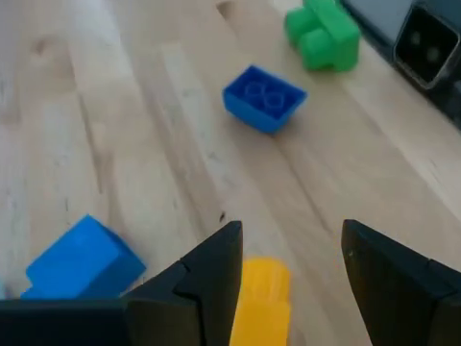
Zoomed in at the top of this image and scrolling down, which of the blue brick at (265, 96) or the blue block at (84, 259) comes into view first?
the blue brick

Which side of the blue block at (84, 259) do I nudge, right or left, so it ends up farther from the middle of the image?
right

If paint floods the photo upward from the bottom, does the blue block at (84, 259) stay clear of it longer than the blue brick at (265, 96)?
no

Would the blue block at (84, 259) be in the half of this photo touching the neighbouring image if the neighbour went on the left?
yes

